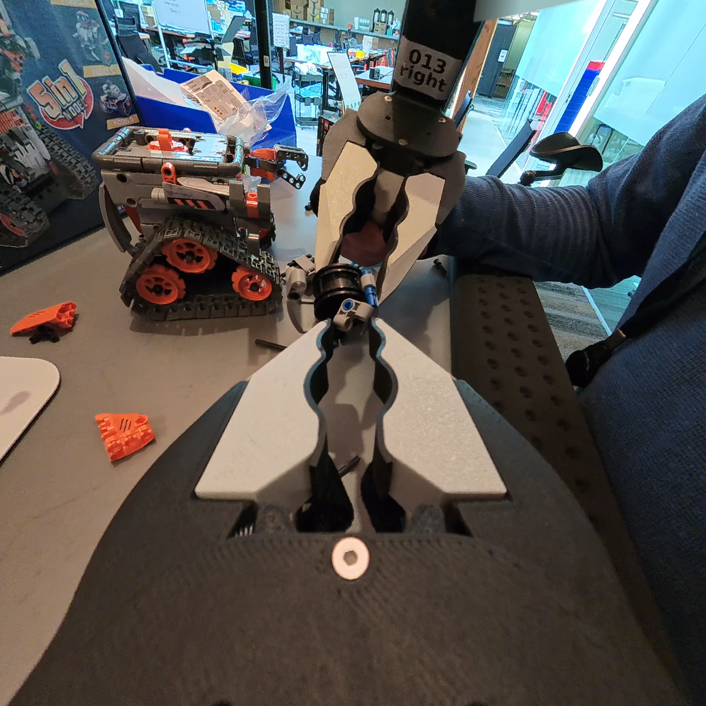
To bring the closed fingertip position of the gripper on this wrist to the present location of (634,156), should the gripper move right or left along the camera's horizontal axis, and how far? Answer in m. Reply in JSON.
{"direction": "right", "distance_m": 0.282}

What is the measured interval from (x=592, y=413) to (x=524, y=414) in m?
0.055

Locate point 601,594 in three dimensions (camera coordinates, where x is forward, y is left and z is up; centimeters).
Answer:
(4.8, -4.1, -3.9)

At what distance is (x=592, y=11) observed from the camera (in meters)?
3.257

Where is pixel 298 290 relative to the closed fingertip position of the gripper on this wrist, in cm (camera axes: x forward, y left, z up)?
(0.6, 2.9, 1.8)

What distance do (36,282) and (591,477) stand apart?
0.478 meters

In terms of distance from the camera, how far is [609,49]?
3.135m

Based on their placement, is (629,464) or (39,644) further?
(629,464)

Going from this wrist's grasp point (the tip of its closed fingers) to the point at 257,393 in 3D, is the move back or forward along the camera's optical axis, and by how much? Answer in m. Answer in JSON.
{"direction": "back", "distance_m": 0.063}

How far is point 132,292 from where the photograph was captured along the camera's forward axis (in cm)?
24.8

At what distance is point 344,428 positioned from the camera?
8.45 inches

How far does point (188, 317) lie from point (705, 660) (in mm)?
376

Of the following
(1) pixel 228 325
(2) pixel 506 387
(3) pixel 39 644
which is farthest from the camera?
(1) pixel 228 325

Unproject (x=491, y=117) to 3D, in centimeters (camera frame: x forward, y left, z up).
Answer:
(479.5, -224.1, 381.2)

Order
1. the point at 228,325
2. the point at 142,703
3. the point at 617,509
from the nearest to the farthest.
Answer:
the point at 142,703 → the point at 617,509 → the point at 228,325

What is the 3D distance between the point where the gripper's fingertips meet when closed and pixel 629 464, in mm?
193

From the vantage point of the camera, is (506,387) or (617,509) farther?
(506,387)

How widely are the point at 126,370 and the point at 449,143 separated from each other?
0.935ft

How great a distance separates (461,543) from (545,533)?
1.8 centimetres

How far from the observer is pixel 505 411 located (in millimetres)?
214

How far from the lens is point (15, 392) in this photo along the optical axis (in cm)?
19.9

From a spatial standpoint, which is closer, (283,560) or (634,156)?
(283,560)

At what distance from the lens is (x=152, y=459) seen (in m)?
0.184

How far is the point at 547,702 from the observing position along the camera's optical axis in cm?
3.6

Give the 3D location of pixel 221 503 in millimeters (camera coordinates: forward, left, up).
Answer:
(61, 27, -31)

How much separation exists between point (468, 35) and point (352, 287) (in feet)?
0.515

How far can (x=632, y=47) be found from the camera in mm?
2720
